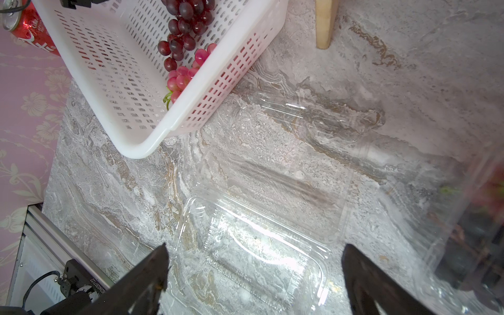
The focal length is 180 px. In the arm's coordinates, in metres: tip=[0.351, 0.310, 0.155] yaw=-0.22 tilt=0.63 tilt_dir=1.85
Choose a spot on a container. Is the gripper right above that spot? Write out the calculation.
Container: pixel (264, 213)
Where the gripper would land: (289, 206)
Error right in the picture ≈ -0.033 m
Error up in the picture ≈ -0.013 m
Picture right, in the arm's axes = (cos(yaw), sin(yaw)) = (cos(-0.22), sin(-0.22)) = (0.976, -0.218)
Picture up, in the arm's axes = (-sin(yaw), cos(yaw)) = (0.218, 0.976)
Move = error right × picture right + error up × picture up = -0.033 × (0.976, -0.218) + (-0.013) × (0.218, 0.976) = (-0.035, -0.005) m
Target = tip + move = (0.351, 0.310) + (-0.035, -0.005) = (0.316, 0.305) m
Length of the move = √((-0.035)² + (-0.005)²) = 0.035 m
Lined up (within 0.02 m)? 0.035 ≥ 0.02, so no
